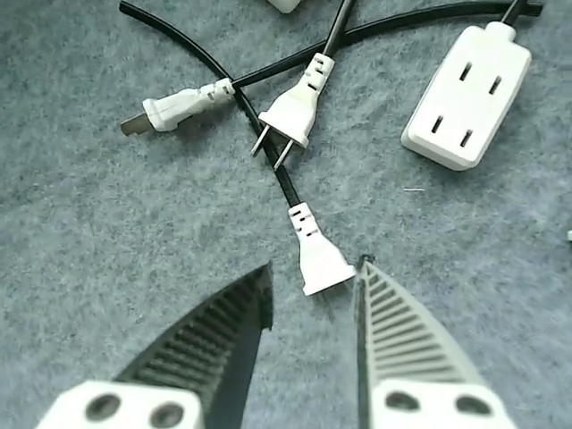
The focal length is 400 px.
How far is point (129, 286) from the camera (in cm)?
20.2
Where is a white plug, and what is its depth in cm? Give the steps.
Location: (319, 257)
Endpoints: (298, 205), (331, 286)
Size in the image = sqrt((331 - 298)^2 + (286 - 205)^2) = 87 px
Actual size ≈ 3.8 cm
Distance from the camera = focal length * actual size / size in the image = 400 * 3.8 / 87 = 17.5 cm
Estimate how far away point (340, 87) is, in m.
0.180
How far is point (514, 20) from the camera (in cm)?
16.0
